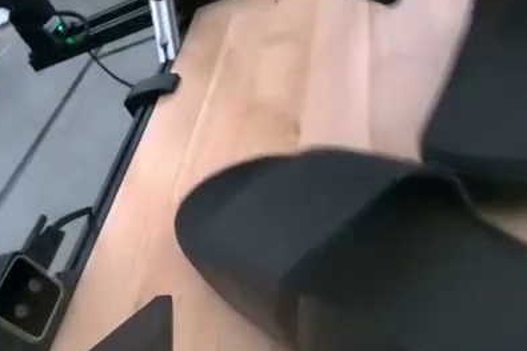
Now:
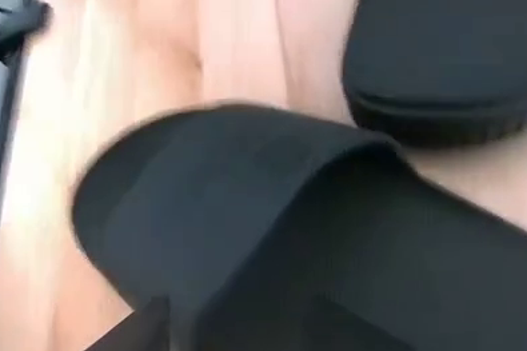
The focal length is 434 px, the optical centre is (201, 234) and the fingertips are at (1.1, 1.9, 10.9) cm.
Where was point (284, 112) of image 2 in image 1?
[364, 155]
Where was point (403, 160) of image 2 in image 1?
[460, 194]
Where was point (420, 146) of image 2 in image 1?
[487, 199]
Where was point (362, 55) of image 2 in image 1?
[441, 125]
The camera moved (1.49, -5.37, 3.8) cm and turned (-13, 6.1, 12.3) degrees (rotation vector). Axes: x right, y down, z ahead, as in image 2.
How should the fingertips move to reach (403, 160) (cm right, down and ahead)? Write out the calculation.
Same point in image 1: (460, 194)
Lens distortion: small
Without the rotation = (460, 194) rotated by (13, -6.1, -12.3) degrees = (390, 46)
Shift in y = 46 - 160 = -114 px
Pixels from centre = 46 - 234 = -188 px
Depth = (focal length * move down - pixels from centre * move ahead) / shift = (434 * (-5.37) - (-188) * 3.8) / (-114) = (-2330.58 - (-714.4)) / (-114) = -1616.18 / (-114) = 14.2 cm
Right of the camera = (x - centre x) * depth / focal length = (403 - 201) * 14.2 / 434 = 6.6 cm
Down from the camera = (y - centre y) * depth / focal length = (160 - 234) * 14.2 / 434 = -2.4 cm
Offset = (right, down, depth) - fingertips = (6.6, -2.4, 14.2) - (1.1, 1.9, 10.9) = (5.5, -4.3, 3.3) cm
Between the fingers? no
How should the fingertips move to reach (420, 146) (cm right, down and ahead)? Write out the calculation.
Same point in image 1: (487, 199)
Lens distortion: small
Without the rotation = (487, 199) rotated by (13, -6.1, -12.3) degrees = (415, 46)
Shift in y = 46 - 146 = -100 px
Pixels from centre = 46 - 234 = -188 px
Depth = (focal length * move down - pixels from centre * move ahead) / shift = (434 * (-5.37) - (-188) * 3.8) / (-100) = (-2330.58 - (-714.4)) / (-100) = -1616.18 / (-100) = 16.2 cm
Right of the camera = (x - centre x) * depth / focal length = (420 - 201) * 16.2 / 434 = 8.2 cm
Down from the camera = (y - centre y) * depth / focal length = (146 - 234) * 16.2 / 434 = -3.3 cm
Offset = (right, down, depth) - fingertips = (8.2, -3.3, 16.2) - (1.1, 1.9, 10.9) = (7.1, -5.2, 5.3) cm
Between the fingers? no
